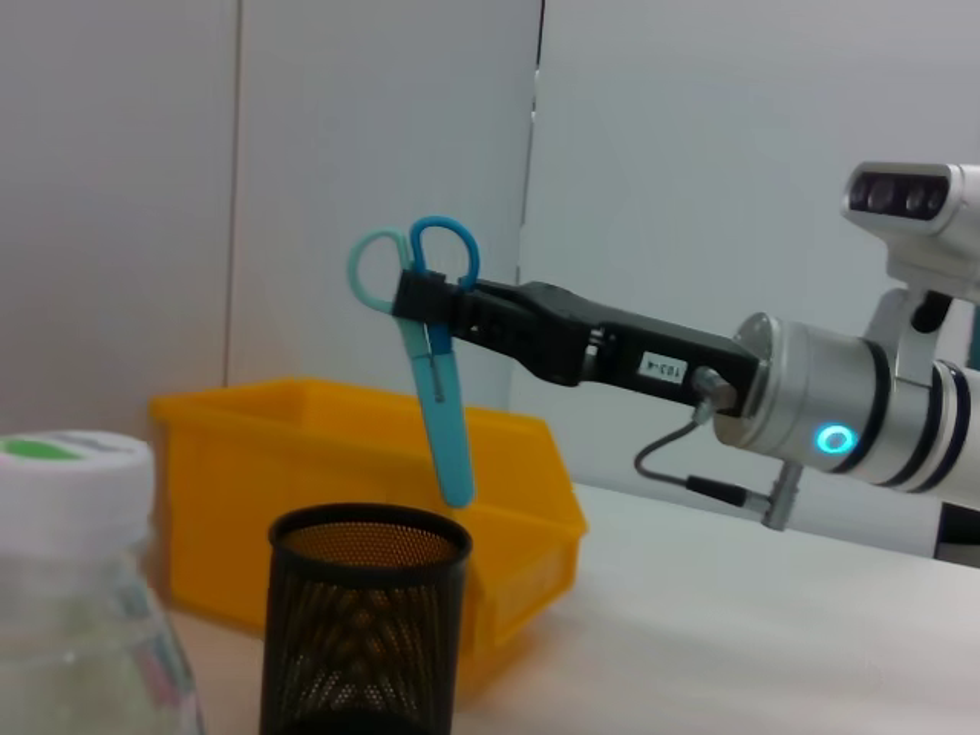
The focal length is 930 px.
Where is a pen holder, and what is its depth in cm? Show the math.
Position in the image: (369, 620)
Edges: (267, 616), (459, 626)
Apparent size = sqrt((459 - 267)^2 + (626 - 616)^2) = 192 px
Physical size ≈ 7.5 cm
Depth = focal length * physical size / apparent size = 930 * 7.5 / 192 = 36.3 cm
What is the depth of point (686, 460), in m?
0.876
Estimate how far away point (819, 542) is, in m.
0.786
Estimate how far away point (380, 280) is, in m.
0.712
